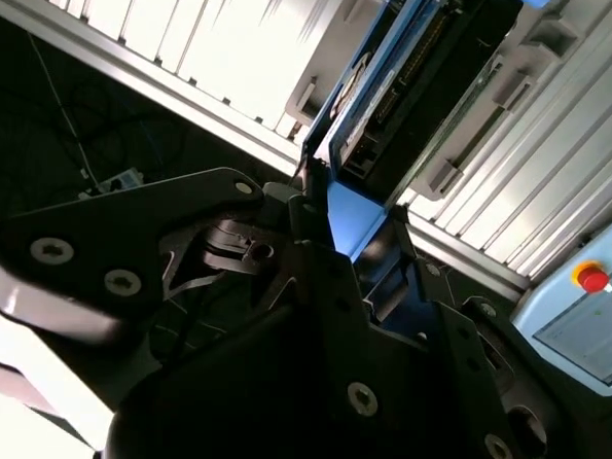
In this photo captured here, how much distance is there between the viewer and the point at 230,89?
43.2cm

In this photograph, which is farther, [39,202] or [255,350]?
[39,202]

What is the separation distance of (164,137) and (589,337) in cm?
120.4

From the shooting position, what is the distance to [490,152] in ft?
1.486

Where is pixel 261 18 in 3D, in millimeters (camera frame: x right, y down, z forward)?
(-44, -209, 400)

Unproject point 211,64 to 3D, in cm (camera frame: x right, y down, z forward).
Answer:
(-9.8, -17.1, 42.1)

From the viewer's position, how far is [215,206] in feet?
0.321

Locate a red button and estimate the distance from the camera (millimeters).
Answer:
(596, 279), 465 millimeters

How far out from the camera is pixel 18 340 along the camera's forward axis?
67 mm

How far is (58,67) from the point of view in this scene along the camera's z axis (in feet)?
3.963

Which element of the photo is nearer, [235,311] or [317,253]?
[317,253]

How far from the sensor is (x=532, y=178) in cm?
46.5

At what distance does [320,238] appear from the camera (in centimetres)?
10.5

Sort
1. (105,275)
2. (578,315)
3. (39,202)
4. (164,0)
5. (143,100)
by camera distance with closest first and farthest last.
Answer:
(105,275)
(164,0)
(578,315)
(143,100)
(39,202)

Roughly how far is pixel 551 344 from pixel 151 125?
1.199 m

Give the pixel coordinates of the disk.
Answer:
(356, 80)

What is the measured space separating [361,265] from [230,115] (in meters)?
0.346

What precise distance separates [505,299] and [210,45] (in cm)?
49.2

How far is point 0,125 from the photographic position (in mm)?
1288
